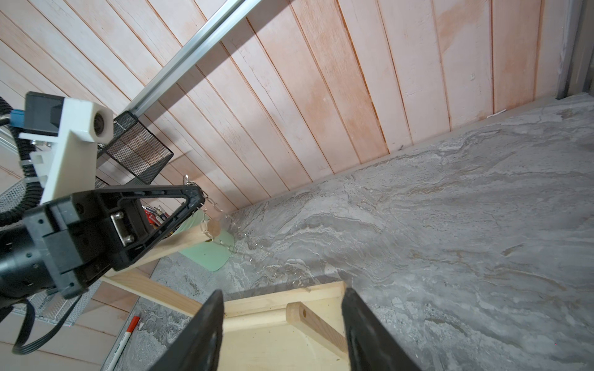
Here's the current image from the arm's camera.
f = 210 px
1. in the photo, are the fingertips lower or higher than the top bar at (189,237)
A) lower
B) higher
A) lower
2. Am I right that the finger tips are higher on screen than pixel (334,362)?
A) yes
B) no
A) yes
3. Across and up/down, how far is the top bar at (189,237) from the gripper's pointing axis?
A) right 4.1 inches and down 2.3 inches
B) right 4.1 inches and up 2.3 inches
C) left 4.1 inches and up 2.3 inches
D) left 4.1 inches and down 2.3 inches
D) left 4.1 inches and down 2.3 inches
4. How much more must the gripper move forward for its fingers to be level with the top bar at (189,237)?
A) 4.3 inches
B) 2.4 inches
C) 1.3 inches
A) 4.3 inches
